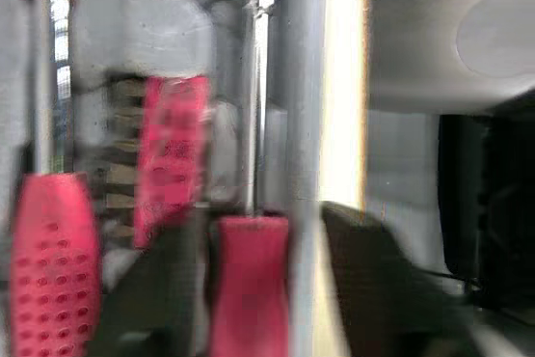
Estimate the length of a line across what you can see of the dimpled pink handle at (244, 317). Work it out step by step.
True size ~ 2.0 cm
Edges: (213, 317), (286, 317)
Size in pixels = 286 - 213 = 73 px
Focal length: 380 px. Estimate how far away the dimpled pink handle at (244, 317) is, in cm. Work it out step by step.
Distance from the camera = focal length * true size / size in pixels = 380 * 2.0 / 73 = 10.4 cm
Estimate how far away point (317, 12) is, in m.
0.11
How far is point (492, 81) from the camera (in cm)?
24.1
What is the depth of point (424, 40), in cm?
25.6
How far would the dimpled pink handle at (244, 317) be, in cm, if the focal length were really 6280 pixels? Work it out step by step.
Distance from the camera = focal length * true size / size in pixels = 6280 * 2.0 / 73 = 172.1 cm
